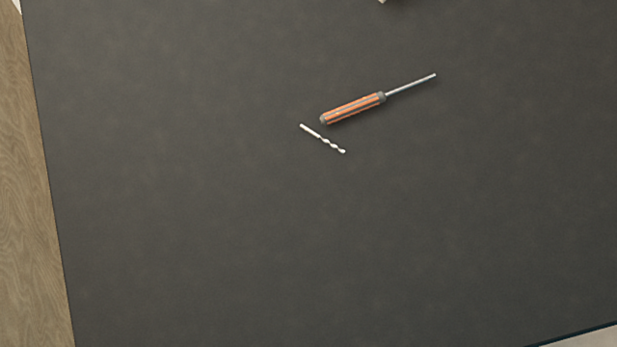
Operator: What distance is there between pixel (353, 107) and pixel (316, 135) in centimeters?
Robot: Around 5.0 cm
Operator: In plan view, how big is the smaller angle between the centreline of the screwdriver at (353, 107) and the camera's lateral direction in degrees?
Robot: Around 23 degrees
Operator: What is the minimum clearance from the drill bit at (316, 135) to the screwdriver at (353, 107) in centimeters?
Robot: Around 1.1 cm
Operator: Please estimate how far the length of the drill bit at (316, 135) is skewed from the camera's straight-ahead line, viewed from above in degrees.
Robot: Around 52 degrees
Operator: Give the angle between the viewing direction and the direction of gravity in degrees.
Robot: Around 21 degrees
